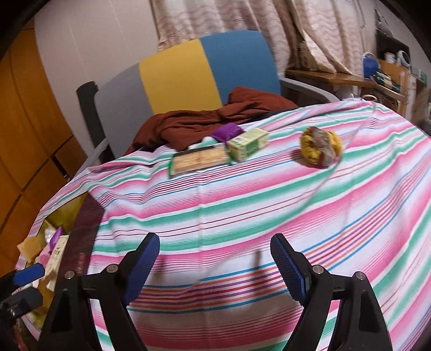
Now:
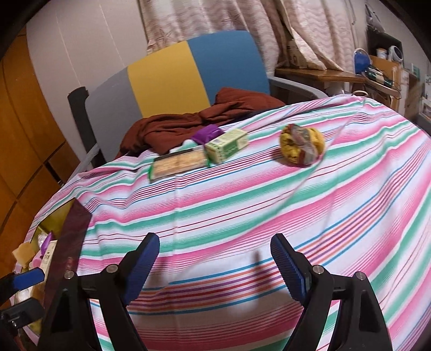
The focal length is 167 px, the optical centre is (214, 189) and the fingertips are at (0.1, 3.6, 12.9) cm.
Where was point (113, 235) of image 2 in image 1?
[132, 231]
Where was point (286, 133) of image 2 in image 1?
[307, 135]
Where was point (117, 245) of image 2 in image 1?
[136, 241]
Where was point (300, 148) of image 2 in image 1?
[320, 149]
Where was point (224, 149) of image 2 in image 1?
[247, 147]
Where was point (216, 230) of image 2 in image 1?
[242, 227]
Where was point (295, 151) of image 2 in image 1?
[315, 152]
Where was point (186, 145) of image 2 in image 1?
[206, 142]
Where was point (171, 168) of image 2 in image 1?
[192, 164]
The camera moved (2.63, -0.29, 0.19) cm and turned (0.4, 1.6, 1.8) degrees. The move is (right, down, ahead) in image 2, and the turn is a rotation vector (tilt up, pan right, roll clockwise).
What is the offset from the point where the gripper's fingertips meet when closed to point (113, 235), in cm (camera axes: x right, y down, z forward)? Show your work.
Same point in image 1: (132, 231)
Lens distortion: too large to triangulate
Depth ≈ 19.9 cm
Right of the camera ≈ -14.4 cm
Down from the camera ≈ 6.6 cm
Offset = (right, down, depth) − fingertips = (-14.4, 6.6, 19.9) − (0.1, 3.6, 12.9) = (-14.5, 3.0, 7.0) cm
Would closing now pinch that exact spot? no
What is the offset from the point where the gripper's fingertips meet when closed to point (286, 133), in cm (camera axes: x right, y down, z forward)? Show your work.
Same point in image 1: (307, 135)
Lens distortion: too large to triangulate
Depth ≈ 20.8 cm
Right of the camera ≈ 10.0 cm
Down from the camera ≈ -7.7 cm
Offset = (right, down, depth) − fingertips = (10.0, -7.7, 20.8) − (0.1, 3.6, 12.9) = (9.9, -11.3, 7.9) cm
Would closing now pinch that exact spot? no
